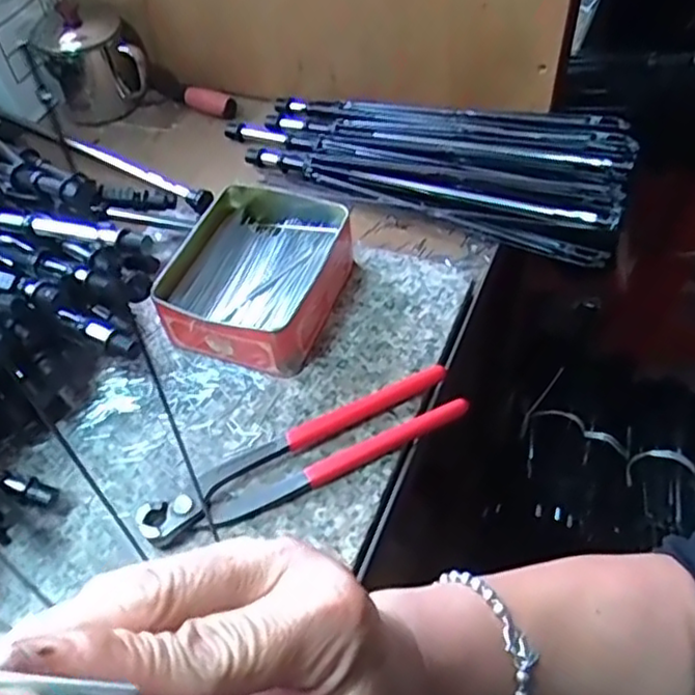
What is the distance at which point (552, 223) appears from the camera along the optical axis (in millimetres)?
503

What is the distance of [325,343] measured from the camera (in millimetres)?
472

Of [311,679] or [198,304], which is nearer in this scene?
[311,679]

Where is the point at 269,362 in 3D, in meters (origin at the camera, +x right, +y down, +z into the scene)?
(-0.050, 0.010, 0.450)

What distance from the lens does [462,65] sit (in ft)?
1.913

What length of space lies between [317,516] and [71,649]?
0.261 m

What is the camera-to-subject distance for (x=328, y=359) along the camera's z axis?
0.464 metres

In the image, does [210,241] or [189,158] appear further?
[189,158]

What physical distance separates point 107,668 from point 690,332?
1.489m

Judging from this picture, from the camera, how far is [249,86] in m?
0.683

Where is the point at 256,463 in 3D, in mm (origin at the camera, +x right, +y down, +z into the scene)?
(-53, 67, 410)

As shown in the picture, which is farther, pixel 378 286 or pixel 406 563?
pixel 406 563

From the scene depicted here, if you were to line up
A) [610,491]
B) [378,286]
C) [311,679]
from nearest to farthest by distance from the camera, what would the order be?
[311,679] → [378,286] → [610,491]

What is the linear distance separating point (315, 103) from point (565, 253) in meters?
0.291

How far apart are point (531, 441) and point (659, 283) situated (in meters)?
0.590

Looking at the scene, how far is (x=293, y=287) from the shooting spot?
0.473 metres

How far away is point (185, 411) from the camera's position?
1.468 feet

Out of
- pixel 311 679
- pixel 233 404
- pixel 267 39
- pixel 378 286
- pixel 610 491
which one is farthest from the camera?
pixel 610 491

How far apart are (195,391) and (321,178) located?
227mm

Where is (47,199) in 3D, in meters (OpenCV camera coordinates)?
(-0.195, -0.096, 0.456)

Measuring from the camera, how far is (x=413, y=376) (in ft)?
1.454

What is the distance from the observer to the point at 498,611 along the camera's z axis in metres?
0.265

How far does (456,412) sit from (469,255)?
16.6 centimetres
